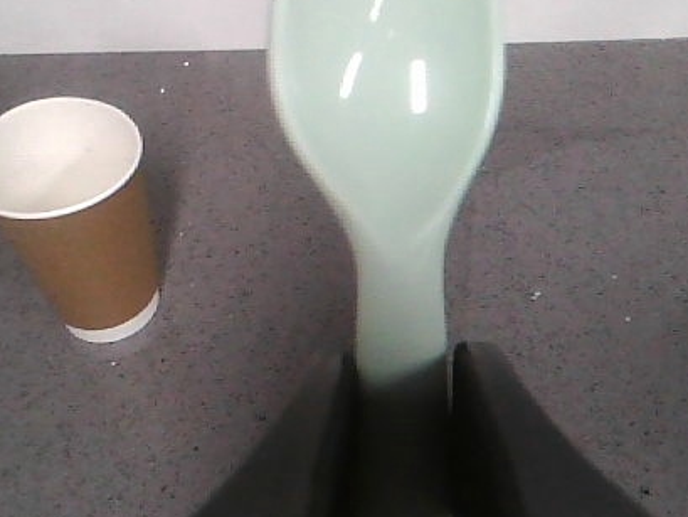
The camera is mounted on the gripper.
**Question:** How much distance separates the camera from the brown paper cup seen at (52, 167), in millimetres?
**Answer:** I'd estimate 471 millimetres.

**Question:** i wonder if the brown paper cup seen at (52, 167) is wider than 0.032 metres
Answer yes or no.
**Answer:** Yes

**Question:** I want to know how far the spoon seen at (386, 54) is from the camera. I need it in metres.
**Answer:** 0.142 metres or so.

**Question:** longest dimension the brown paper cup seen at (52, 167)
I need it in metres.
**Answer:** It's about 0.139 metres long.

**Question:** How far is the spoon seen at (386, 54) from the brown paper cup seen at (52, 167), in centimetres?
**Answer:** About 38.2 centimetres apart.

